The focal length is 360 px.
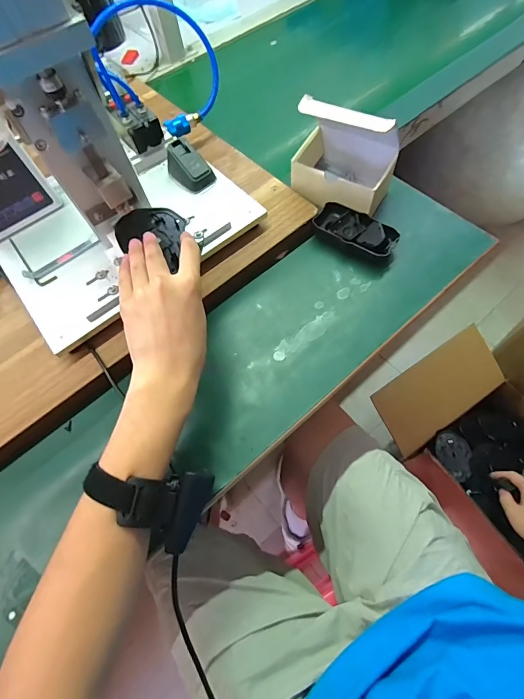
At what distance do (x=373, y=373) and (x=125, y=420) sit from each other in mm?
990

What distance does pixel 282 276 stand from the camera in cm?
47.7

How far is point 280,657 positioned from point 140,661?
0.711 meters

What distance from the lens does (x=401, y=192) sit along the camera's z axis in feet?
1.654

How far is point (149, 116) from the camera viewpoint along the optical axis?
18.69 inches

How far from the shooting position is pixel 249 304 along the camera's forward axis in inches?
18.46

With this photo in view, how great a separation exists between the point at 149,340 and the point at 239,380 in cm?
13.4

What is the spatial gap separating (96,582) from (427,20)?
4.342 ft

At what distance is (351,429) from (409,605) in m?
0.222

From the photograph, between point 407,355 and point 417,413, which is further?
point 407,355

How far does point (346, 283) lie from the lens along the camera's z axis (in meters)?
0.463

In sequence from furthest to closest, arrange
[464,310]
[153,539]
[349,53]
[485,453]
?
[464,310]
[349,53]
[485,453]
[153,539]

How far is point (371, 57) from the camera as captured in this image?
0.967 metres

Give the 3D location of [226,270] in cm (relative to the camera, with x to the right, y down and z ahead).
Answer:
(-4.5, -10.3, 46.4)

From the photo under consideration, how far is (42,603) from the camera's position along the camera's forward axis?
27.1 centimetres

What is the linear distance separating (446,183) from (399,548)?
3.456ft

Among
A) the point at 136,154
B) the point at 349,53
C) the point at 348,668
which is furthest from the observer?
the point at 349,53

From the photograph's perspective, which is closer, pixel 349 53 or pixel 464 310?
pixel 349 53

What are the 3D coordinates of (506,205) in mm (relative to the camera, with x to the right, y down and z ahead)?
(729, -431, 1046)

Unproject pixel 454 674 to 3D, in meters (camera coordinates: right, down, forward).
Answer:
(0.195, 0.328, 0.373)

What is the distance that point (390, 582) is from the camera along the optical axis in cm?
45.7

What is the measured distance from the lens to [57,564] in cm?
27.8

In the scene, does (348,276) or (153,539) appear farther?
(348,276)
